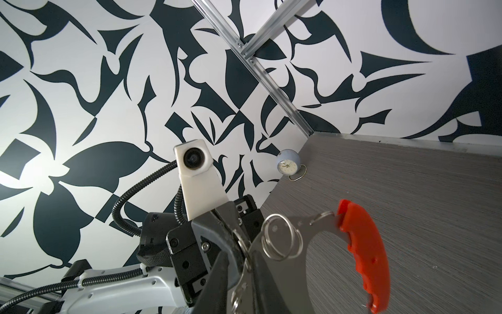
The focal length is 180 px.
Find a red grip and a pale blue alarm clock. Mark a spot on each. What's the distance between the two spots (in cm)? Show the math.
Red grip: at (366, 247), depth ≈ 12.2 cm
Pale blue alarm clock: at (288, 161), depth ≈ 61.9 cm
Offset in the image plane ≈ 9.6 cm
Depth offset = 61.9 - 12.2 = 49.7 cm
Straight-line distance = √(offset in the image plane² + depth offset²) = √(9.6² + 49.7²) = 50.6 cm
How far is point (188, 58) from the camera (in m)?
0.597
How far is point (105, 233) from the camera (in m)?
0.607
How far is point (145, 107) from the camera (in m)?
0.580
